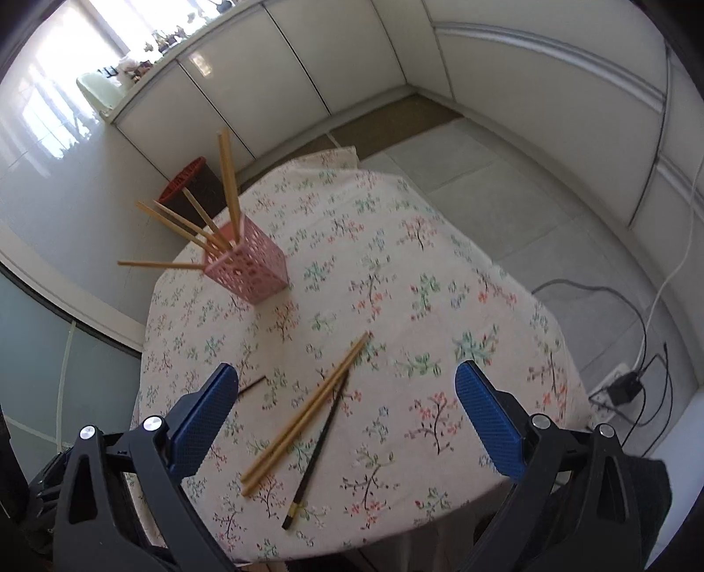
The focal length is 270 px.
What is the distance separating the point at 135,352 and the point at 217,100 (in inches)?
39.28

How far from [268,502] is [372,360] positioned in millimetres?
207

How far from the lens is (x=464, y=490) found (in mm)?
171

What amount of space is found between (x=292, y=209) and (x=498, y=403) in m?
0.451

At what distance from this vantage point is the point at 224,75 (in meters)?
0.748

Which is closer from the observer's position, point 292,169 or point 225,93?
point 292,169

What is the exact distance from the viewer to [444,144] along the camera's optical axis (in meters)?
0.786

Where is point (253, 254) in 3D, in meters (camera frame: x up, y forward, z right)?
(0.044, 0.309, -0.112)

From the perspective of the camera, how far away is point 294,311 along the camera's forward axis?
1.126 ft

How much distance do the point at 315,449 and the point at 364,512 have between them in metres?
0.084

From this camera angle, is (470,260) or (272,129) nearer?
(470,260)

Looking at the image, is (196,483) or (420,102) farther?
(420,102)

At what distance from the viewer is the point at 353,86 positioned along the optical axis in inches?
37.63

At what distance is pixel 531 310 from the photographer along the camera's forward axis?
0.238 metres

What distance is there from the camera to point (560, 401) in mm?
170

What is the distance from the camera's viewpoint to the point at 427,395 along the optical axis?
0.753 ft

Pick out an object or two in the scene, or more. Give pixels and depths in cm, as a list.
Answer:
- floor tiles (506, 176): 62.5 cm

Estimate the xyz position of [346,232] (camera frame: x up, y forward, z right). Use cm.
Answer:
(8.1, 37.3, -0.1)
